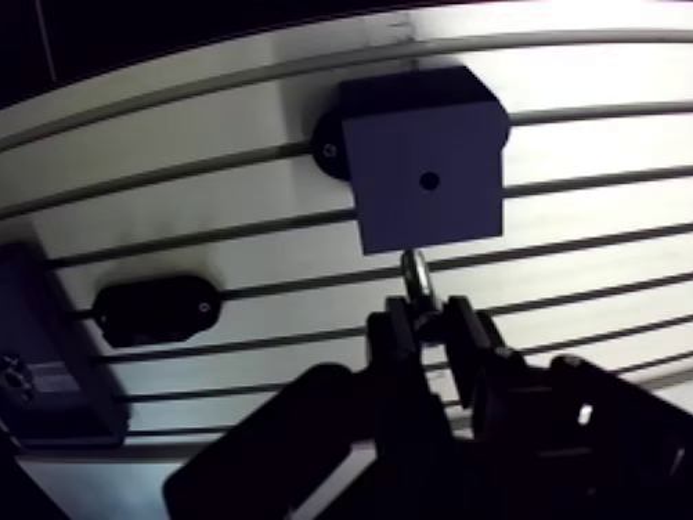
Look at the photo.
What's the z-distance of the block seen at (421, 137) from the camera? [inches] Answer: 9.4 inches
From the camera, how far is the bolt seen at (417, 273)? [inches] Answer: 7.7 inches
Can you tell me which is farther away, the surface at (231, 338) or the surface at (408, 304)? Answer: the surface at (231, 338)
